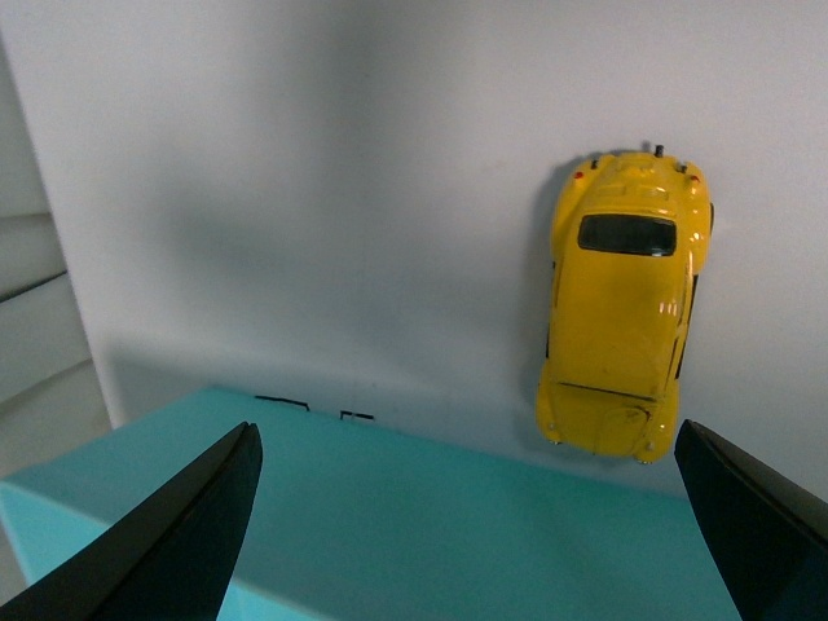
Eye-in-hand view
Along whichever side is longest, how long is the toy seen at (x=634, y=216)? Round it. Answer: It's about 10 cm long.
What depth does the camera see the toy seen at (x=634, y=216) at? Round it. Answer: 14 cm.
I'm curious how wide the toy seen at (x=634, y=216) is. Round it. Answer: roughly 4 cm
